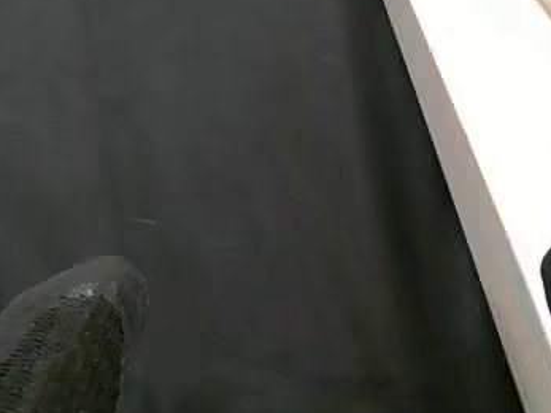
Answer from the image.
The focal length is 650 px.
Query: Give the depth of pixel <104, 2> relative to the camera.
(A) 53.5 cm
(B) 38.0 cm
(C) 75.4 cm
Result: (B)
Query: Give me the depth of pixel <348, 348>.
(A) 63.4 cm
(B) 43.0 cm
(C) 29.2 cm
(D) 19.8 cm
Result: (D)
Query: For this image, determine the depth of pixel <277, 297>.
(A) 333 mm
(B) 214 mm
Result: (B)
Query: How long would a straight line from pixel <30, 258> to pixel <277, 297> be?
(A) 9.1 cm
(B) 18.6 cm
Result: (A)
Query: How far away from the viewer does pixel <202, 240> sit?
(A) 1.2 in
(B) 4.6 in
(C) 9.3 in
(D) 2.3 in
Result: (C)
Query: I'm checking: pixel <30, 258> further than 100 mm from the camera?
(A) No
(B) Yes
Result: (B)
